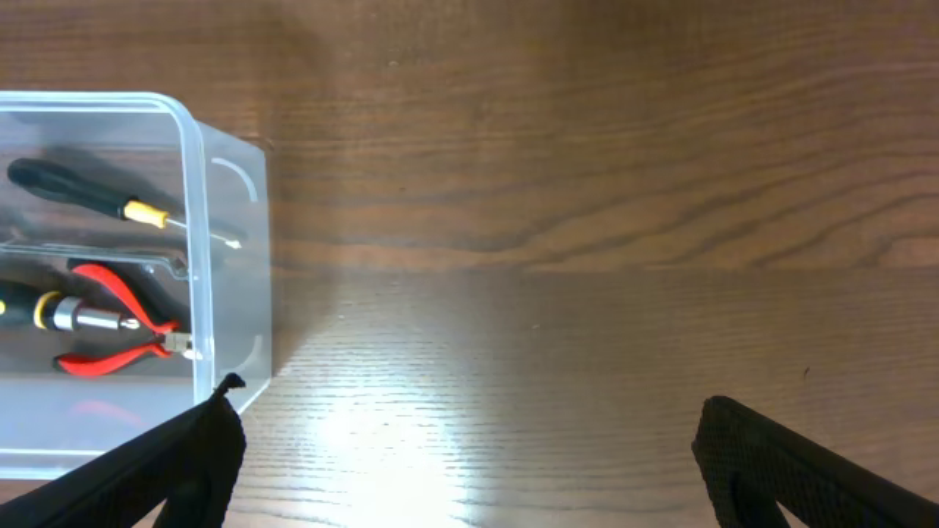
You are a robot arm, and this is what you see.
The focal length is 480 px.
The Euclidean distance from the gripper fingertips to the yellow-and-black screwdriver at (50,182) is 14 inches.
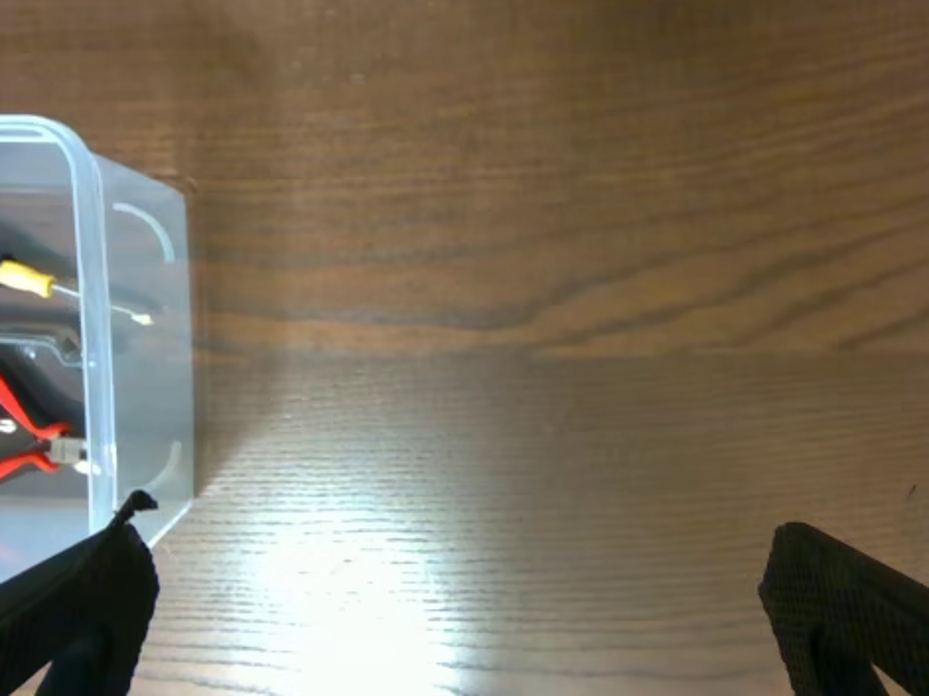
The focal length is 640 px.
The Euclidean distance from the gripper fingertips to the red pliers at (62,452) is 12 inches.
